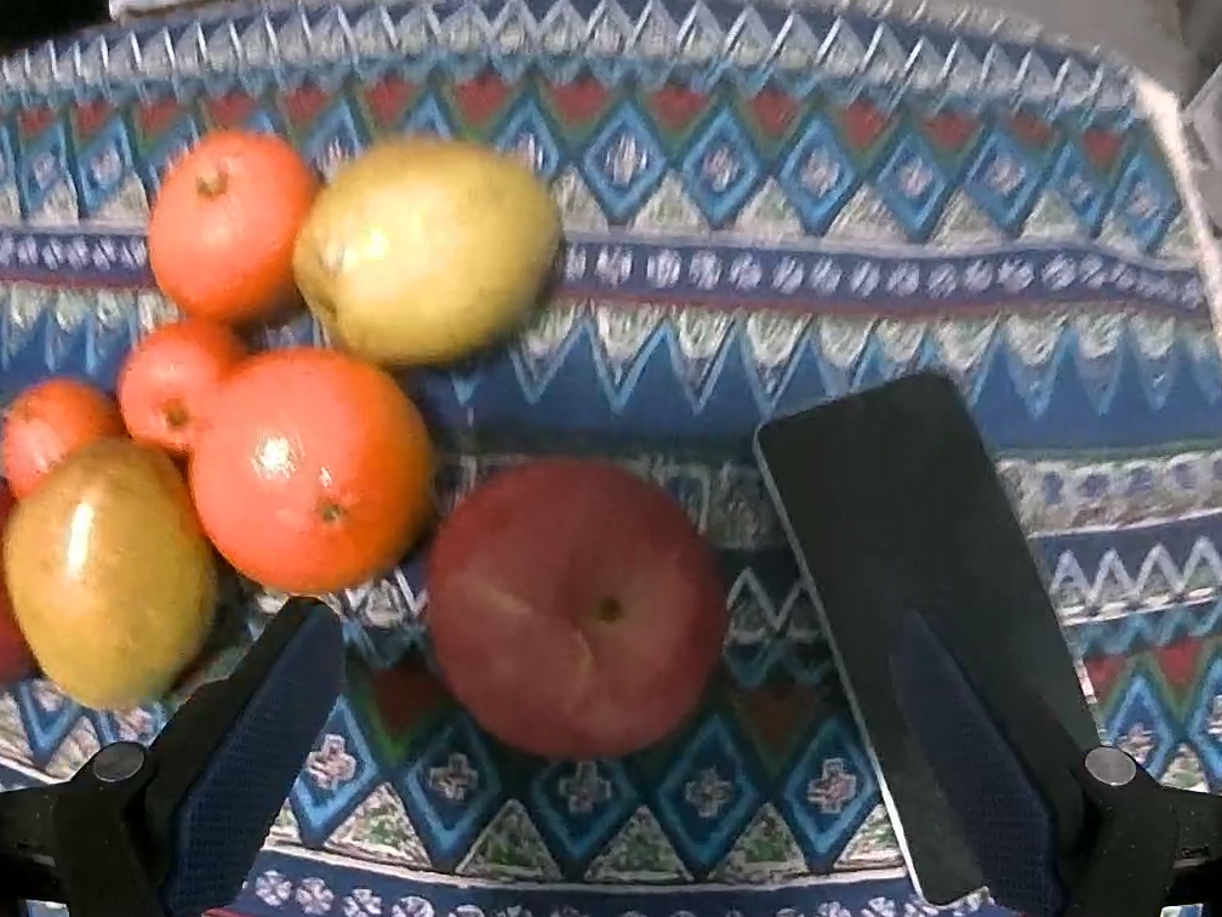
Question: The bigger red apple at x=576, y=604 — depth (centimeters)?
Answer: 16 cm.

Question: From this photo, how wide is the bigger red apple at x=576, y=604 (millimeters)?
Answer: 69 mm.

